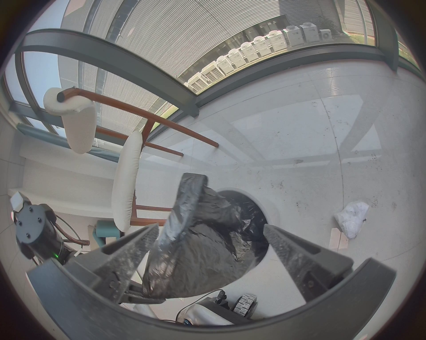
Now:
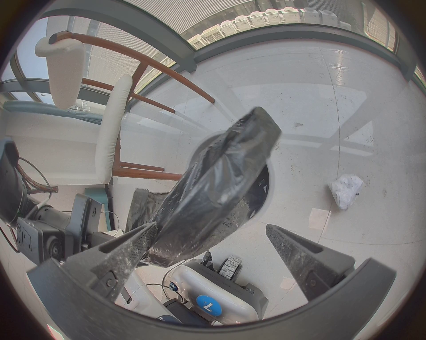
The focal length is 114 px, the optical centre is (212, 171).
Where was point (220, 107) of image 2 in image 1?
[225, 150]
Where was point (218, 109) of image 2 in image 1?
[223, 152]
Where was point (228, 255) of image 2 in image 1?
[242, 294]
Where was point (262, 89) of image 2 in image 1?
[260, 130]
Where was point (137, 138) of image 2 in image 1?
[150, 178]
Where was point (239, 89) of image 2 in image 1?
[239, 132]
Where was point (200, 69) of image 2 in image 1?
[203, 113]
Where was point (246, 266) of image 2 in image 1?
[261, 302]
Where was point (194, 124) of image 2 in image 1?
[201, 167]
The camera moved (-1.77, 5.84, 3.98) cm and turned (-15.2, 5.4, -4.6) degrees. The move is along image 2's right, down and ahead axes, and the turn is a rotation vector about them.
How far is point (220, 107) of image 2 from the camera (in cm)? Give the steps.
In image 1: (225, 150)
Lens distortion: too large to triangulate
Estimated depth ~ 53.8 cm
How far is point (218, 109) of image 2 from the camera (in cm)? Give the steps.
In image 1: (223, 152)
Lens distortion: too large to triangulate
Estimated depth ~ 54.3 cm
